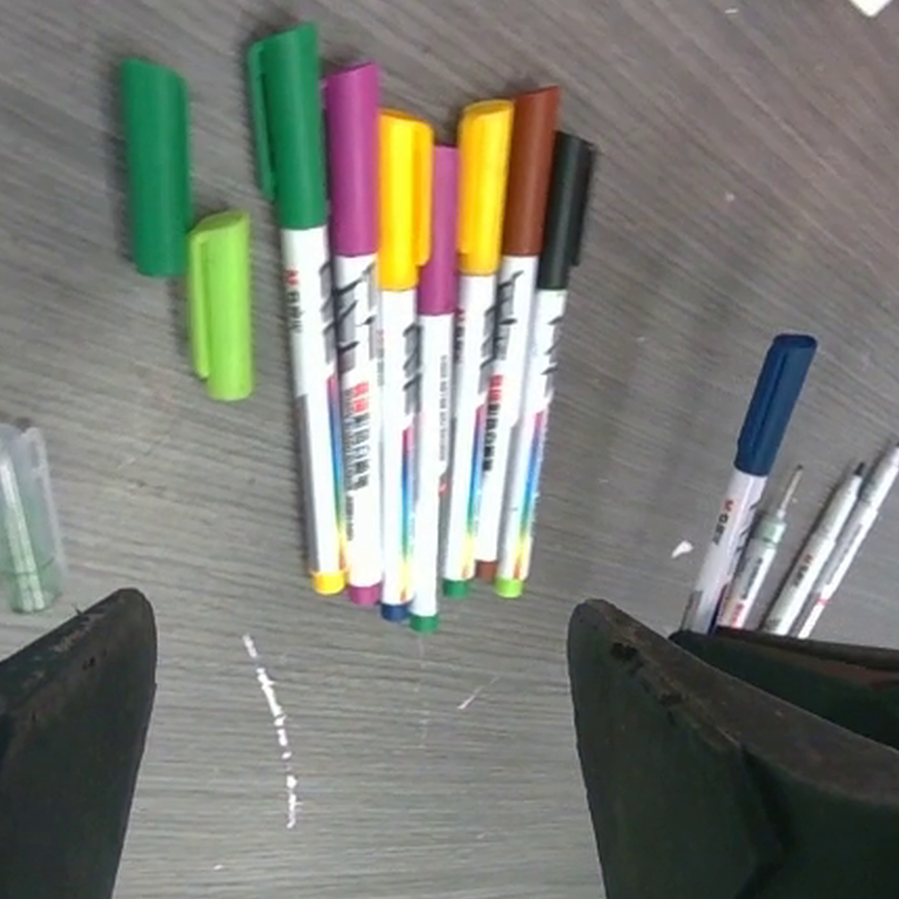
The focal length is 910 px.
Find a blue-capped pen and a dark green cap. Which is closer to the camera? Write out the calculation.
Blue-capped pen: pixel (703, 606), depth ≈ 28.5 cm
Dark green cap: pixel (154, 93), depth ≈ 17.5 cm
Comparison: 17.5 < 28.5
Closer to the camera: dark green cap
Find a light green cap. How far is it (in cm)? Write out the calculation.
Location: (221, 348)
Opposite edges: (216, 215), (223, 399)
Span in pixels = sqrt((223 - 216)^2 + (399 - 215)^2) = 184 px
True span ≈ 4.1 cm
Distance = focal length * true span / span in pixels = 910 * 4.1 / 184 = 20.3 cm
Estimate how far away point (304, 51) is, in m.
0.19
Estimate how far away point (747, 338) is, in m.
0.32
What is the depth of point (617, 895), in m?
0.12
